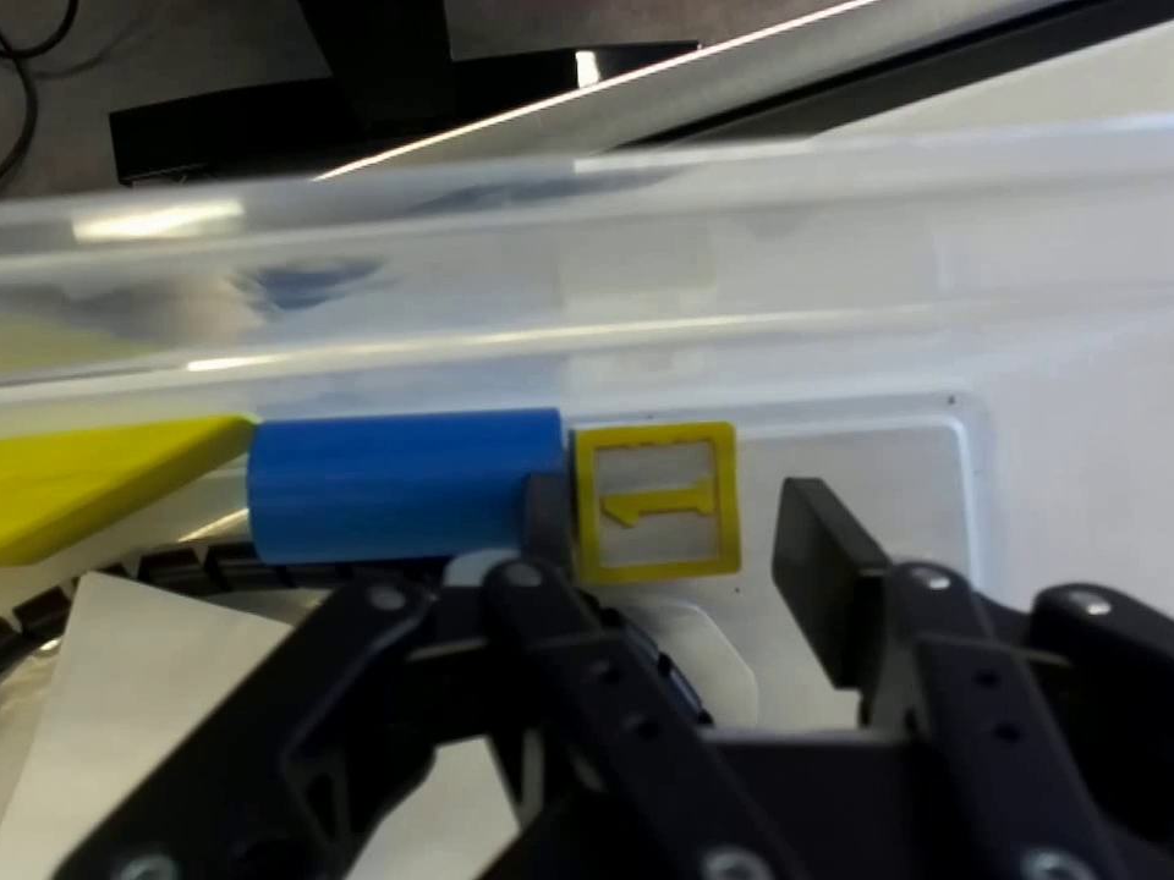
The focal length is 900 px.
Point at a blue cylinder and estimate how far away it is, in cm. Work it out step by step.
Pixel: (389, 487)
Edges: (249, 494), (524, 481)
Apparent span = √((524 − 249)² + (494 − 481)²) = 275 px
True span ≈ 5.1 cm
Distance = focal length × true span ÷ apparent span = 900 × 5.1 ÷ 275 = 16.7 cm
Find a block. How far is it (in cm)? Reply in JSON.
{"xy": [20, 493], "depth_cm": 16.6}
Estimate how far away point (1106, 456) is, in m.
0.20
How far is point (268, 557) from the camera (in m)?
0.17
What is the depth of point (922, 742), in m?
0.09
